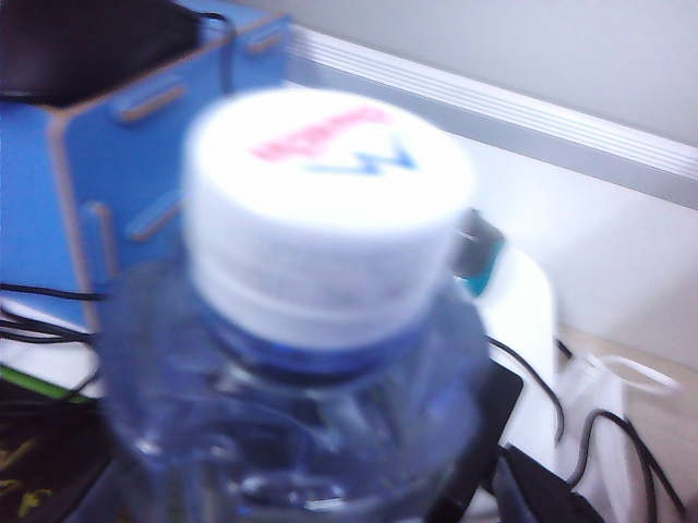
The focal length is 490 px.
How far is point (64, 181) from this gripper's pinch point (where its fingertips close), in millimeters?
154

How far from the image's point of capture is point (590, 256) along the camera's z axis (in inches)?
14.67

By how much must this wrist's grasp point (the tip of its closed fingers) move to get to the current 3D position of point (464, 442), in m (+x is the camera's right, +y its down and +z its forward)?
(0.055, 0.040, 0.114)

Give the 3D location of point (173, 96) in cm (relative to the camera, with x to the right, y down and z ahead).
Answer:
(-8.5, -7.7, 23.4)

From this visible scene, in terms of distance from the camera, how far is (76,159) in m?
0.189

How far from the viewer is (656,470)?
31.0 cm

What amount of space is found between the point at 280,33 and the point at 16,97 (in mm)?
193

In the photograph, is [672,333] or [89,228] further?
[672,333]

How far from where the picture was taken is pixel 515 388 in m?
0.236

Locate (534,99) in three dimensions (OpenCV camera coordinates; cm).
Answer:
(12.2, -10.9, 33.7)

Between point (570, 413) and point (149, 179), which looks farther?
point (570, 413)

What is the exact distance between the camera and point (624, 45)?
0.310 metres

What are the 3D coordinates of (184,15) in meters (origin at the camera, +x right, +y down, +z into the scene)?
(-0.084, -0.121, 0.247)

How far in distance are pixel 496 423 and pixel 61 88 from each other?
22.2 centimetres

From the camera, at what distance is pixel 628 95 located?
0.325 m

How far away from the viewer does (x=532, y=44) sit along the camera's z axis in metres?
0.324

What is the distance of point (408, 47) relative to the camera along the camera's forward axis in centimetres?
34.9

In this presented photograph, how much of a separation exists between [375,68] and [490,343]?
0.680 ft

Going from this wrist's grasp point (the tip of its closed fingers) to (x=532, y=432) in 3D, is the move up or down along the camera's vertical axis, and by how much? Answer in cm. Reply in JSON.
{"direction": "down", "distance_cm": 4.7}

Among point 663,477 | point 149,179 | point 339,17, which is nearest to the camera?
point 149,179

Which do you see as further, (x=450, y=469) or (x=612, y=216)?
(x=612, y=216)

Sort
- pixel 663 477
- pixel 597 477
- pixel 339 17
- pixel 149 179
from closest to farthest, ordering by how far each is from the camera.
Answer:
pixel 149 179 < pixel 597 477 < pixel 663 477 < pixel 339 17

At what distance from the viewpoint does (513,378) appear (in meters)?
0.240

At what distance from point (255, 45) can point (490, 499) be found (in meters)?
0.273

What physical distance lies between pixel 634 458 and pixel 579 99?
23.3cm

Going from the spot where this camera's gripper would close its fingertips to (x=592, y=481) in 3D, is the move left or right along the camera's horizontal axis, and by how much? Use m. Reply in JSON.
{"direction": "right", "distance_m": 0.139}

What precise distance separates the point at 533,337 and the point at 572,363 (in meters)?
0.059
